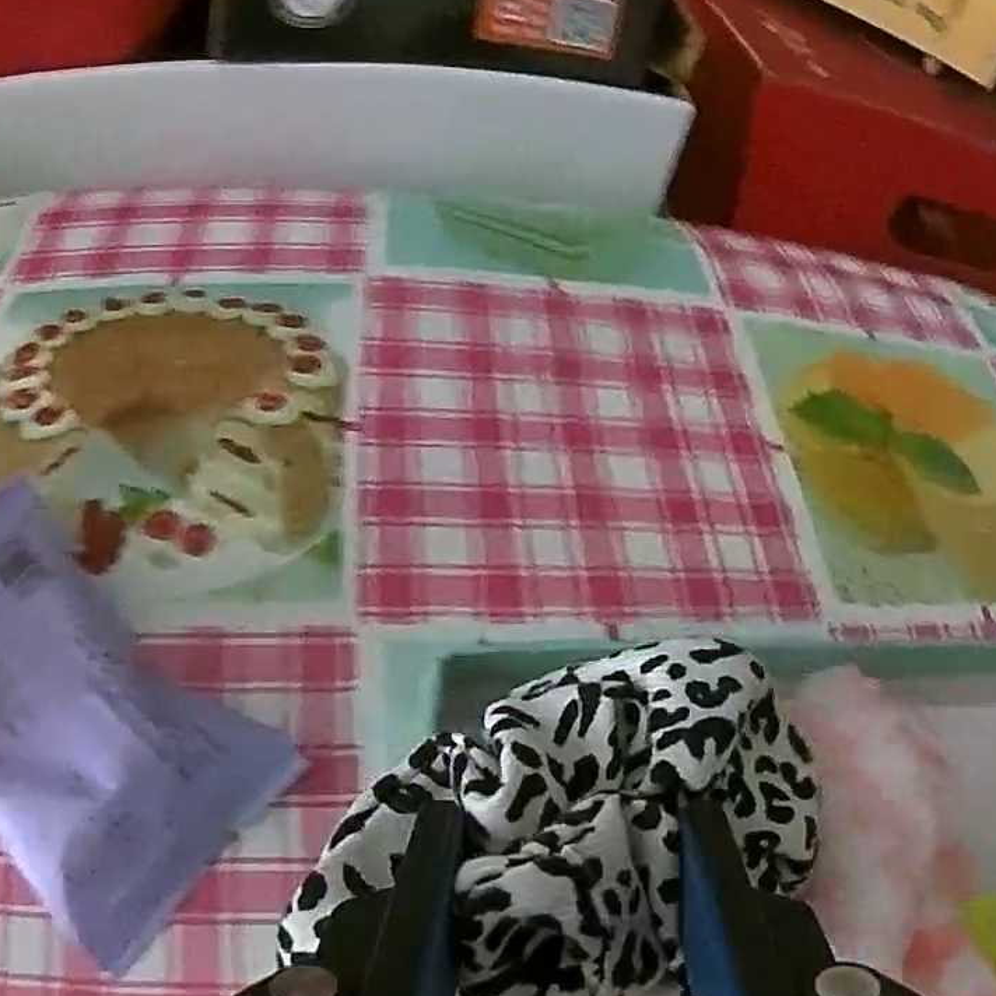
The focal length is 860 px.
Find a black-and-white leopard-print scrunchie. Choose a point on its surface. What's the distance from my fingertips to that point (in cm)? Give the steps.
Where the fingertips would meet: pixel (561, 834), depth ≈ 13.1 cm
Black-and-white leopard-print scrunchie: pixel (570, 781), depth ≈ 12.2 cm
Forward = object depth − fingertip depth = 12.2 − 13.1 = -0.9 cm
Right of the fingertips ≈ 0.1 cm
Down from the fingertips ≈ -1.0 cm
Straight-line distance = √(forward² + right² + down²) = √((-0.9)² + 0.1² + (-1.0)²) = 1.3 cm
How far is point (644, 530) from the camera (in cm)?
22.9
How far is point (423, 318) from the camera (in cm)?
24.9
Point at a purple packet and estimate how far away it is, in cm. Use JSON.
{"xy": [112, 781], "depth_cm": 14.9}
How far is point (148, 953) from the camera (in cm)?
14.9
